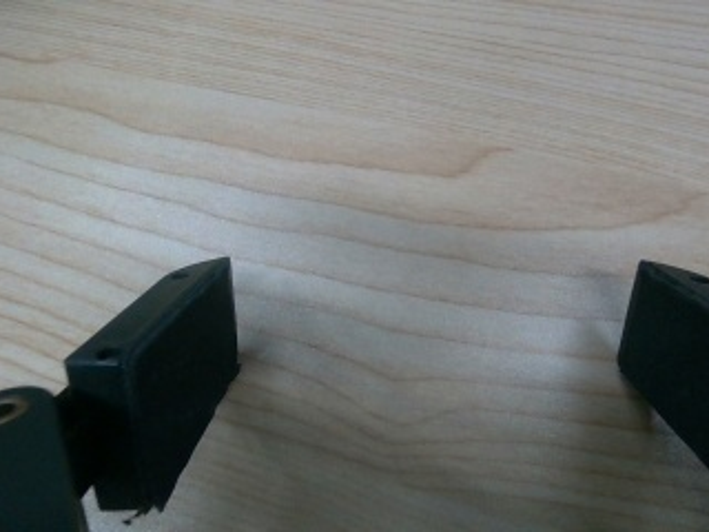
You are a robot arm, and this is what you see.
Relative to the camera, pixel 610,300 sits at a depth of 10.4 centimeters.
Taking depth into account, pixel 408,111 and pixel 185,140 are 6.1 centimeters apart.
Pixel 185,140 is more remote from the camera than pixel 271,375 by 3.1 centimeters.
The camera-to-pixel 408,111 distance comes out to 13.3 centimeters.
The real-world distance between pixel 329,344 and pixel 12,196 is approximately 9.1 centimeters.
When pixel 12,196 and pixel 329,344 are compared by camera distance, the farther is pixel 12,196.
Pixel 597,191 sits 11.8 centimeters from the camera.
